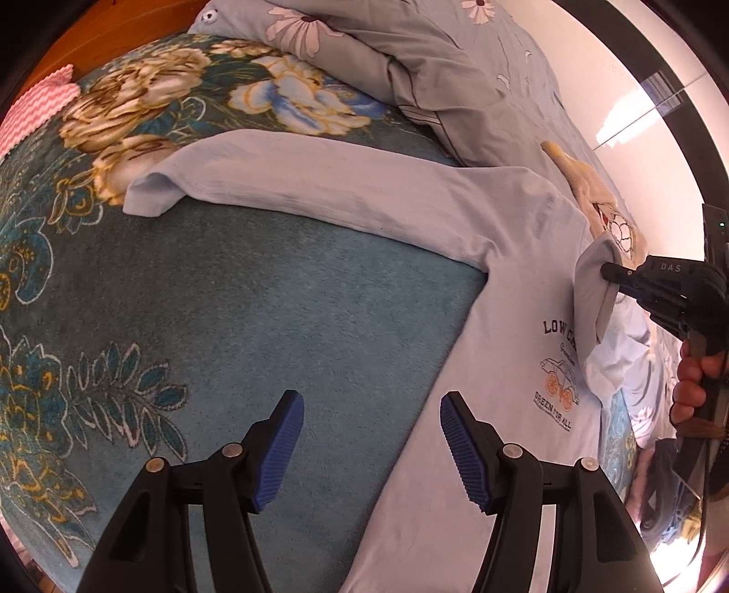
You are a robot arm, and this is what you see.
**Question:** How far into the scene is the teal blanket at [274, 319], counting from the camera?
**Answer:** 16.9 centimetres.

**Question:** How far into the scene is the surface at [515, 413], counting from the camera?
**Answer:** 21.8 centimetres.

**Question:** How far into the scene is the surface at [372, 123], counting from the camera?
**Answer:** 25.3 centimetres.

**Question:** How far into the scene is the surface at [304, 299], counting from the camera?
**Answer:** 17.9 centimetres.

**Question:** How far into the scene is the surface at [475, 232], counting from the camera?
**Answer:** 24.5 centimetres.

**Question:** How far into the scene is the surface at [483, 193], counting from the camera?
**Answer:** 26.4 centimetres.

